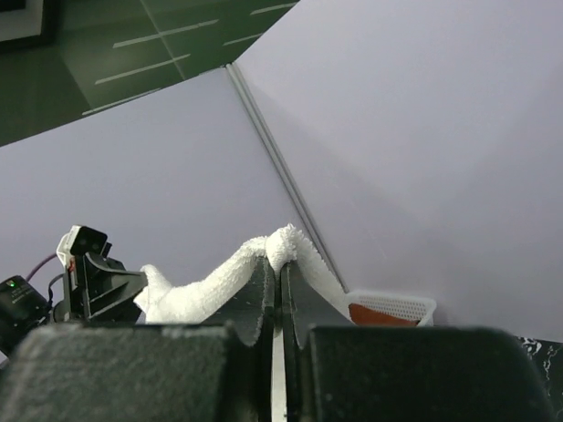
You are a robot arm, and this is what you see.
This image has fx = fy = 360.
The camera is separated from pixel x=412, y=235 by 914 mm.
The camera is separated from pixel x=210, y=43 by 2405 mm.
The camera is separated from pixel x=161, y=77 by 2198 mm.
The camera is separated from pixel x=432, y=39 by 667 mm.
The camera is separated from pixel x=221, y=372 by 35 mm.
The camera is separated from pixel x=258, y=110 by 1103 mm.
